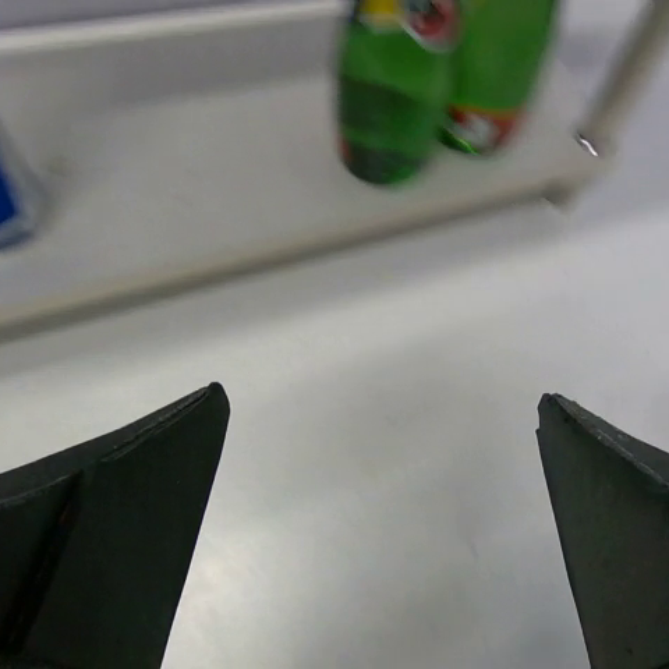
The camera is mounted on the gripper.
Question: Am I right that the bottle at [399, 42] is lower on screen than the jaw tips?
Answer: no

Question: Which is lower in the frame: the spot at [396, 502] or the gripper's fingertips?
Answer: the spot at [396, 502]

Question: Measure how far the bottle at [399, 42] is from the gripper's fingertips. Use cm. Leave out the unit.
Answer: 19.4

